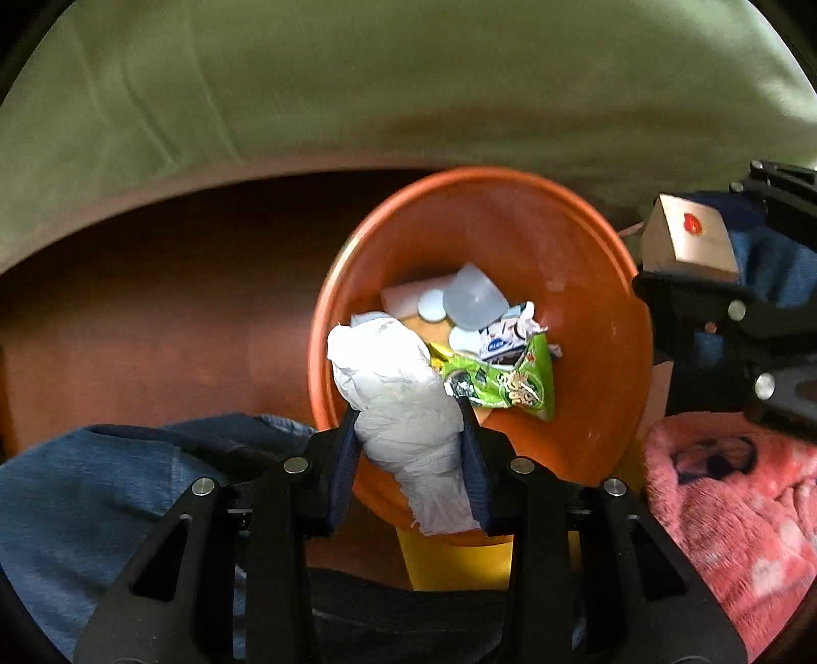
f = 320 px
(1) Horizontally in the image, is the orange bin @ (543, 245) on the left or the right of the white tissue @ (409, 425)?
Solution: right
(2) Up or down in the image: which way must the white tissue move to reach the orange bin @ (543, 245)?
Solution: up
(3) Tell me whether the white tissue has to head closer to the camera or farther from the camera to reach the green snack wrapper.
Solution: farther
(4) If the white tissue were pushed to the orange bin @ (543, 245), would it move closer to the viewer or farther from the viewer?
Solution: farther
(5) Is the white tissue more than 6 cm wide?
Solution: nope
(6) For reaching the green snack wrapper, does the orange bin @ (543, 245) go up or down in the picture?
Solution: down
